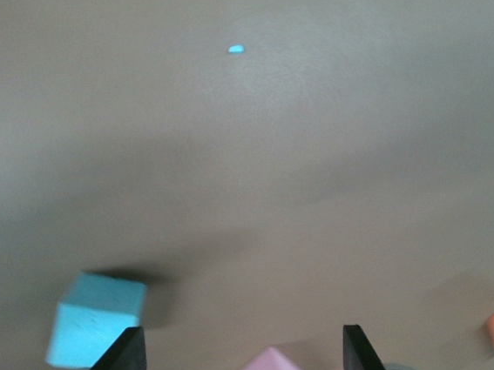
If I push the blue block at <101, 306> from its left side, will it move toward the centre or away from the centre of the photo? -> Toward the centre.
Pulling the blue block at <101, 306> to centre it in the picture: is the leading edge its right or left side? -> Right.
